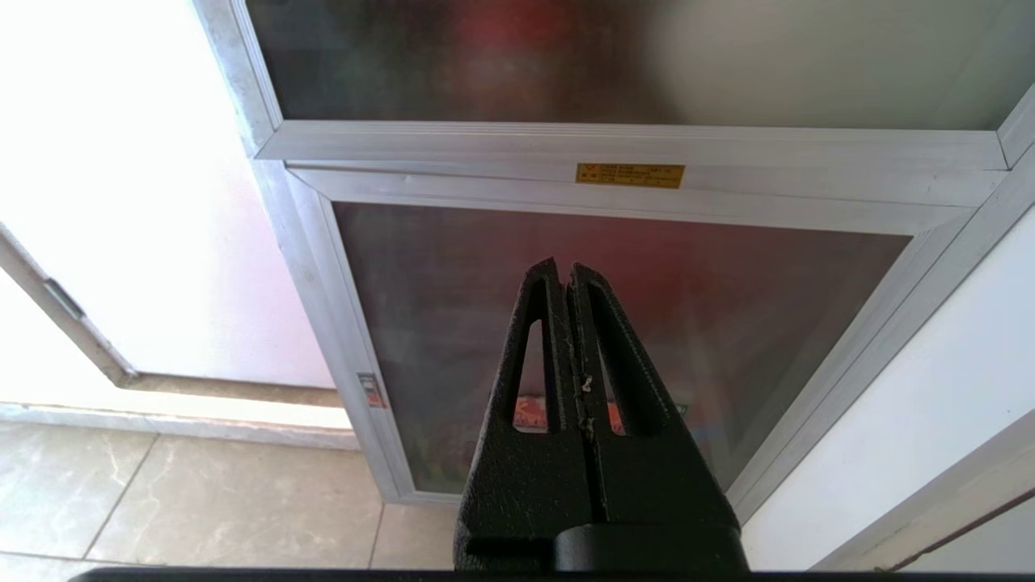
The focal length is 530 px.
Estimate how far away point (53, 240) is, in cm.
89.9
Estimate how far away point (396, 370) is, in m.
0.705
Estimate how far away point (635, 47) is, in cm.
38.0
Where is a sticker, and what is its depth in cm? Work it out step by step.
Pixel: (627, 175)
Endpoints: (576, 174), (682, 176)
Span in pixels = sqrt((682 - 576)^2 + (176 - 174)^2) = 106 px
Real span ≈ 8.8 cm
Depth = focal length * real span / span in pixels = 530 * 8.8 / 106 = 44.0 cm
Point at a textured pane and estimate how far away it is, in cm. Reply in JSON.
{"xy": [741, 296], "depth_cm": 54.3}
